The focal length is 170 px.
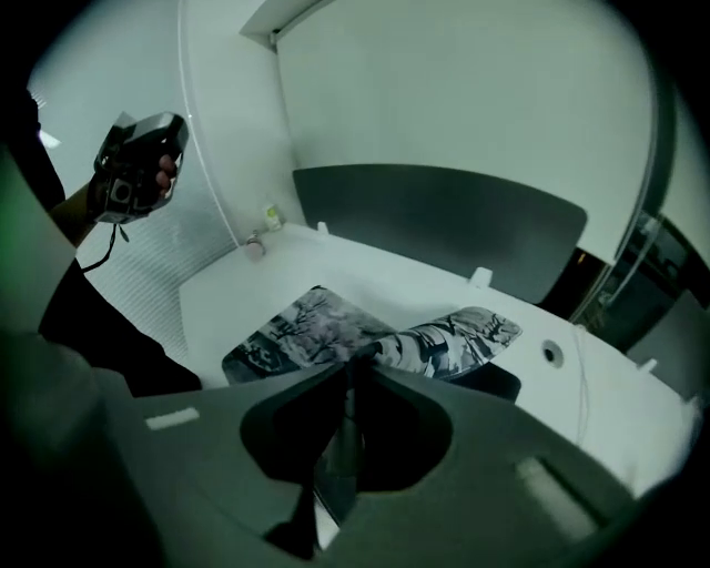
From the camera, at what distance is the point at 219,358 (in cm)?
31.8

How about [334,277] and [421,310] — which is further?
[334,277]

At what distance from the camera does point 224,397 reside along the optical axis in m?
0.056

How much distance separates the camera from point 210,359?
0.317 meters

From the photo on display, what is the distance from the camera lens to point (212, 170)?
1.760ft

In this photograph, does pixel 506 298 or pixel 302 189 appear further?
pixel 302 189

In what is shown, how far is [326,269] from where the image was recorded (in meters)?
0.506

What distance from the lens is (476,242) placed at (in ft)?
1.010

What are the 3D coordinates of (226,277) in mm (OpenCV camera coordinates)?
(-495, -14, 566)

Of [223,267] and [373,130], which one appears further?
[223,267]

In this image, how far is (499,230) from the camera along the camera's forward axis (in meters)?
0.260

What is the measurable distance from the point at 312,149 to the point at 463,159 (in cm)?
56.7

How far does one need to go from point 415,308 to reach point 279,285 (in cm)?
38.5

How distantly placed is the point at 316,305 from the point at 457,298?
1.089ft

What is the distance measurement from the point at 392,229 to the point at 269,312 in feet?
1.300

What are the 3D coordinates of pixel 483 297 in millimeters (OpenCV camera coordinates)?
(300, 38, 334)

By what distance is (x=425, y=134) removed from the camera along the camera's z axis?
0.342 m
